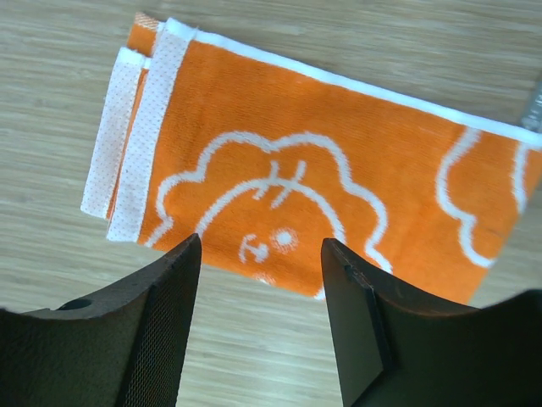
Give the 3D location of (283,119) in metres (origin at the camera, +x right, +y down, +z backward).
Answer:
(0.006, -0.048, -0.189)

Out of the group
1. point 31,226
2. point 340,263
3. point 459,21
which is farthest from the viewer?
point 31,226

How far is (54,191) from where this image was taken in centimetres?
23.0

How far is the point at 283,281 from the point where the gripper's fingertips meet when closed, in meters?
0.07

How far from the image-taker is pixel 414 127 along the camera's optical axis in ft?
0.60

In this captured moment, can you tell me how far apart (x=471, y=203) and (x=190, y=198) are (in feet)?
0.54

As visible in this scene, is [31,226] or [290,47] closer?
[290,47]

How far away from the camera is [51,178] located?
0.747 feet

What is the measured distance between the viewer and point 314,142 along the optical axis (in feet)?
0.61

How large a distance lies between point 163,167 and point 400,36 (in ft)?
0.51

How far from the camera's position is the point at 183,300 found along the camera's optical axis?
0.12 meters

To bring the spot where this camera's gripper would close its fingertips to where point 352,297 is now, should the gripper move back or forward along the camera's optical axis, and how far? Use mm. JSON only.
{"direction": "back", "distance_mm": 49}

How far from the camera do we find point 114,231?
0.20m

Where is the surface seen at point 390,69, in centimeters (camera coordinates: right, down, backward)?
(6.8, -7.8, -18.9)

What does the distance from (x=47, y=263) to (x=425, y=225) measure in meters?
0.27

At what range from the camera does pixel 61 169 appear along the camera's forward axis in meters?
0.23

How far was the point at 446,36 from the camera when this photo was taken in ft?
0.60

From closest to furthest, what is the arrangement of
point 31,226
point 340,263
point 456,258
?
1. point 340,263
2. point 456,258
3. point 31,226

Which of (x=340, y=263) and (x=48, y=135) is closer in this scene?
(x=340, y=263)

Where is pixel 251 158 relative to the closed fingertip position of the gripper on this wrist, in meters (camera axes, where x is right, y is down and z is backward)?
(-0.008, -0.045, -0.044)

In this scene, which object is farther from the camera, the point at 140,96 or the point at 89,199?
the point at 89,199

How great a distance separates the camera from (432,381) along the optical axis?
0.06 m

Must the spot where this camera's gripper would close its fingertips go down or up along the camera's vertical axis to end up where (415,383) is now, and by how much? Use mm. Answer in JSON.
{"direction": "down", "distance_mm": 17}

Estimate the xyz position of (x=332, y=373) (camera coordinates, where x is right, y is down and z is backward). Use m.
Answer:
(0.047, 0.130, -0.256)

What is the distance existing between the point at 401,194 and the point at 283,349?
0.15 meters

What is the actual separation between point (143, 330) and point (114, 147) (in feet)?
0.50

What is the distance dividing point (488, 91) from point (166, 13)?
190 mm
